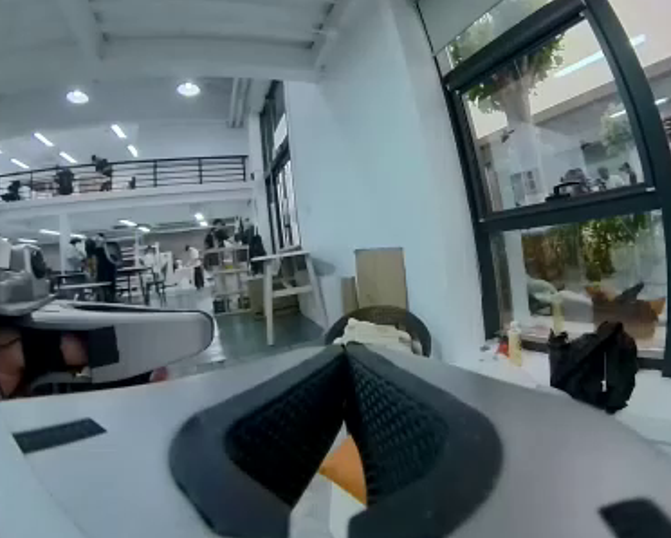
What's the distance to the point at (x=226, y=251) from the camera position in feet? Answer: 11.7 feet
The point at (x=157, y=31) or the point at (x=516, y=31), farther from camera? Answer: The point at (x=157, y=31)
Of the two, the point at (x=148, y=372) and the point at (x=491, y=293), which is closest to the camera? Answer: The point at (x=148, y=372)
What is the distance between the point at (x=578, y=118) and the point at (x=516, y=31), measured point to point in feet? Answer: 1.7 feet
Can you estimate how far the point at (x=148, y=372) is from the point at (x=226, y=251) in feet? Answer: 12.2 feet
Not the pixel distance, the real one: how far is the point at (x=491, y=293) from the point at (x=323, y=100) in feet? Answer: 7.0 feet
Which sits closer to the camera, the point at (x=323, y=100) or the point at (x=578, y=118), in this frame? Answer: The point at (x=578, y=118)
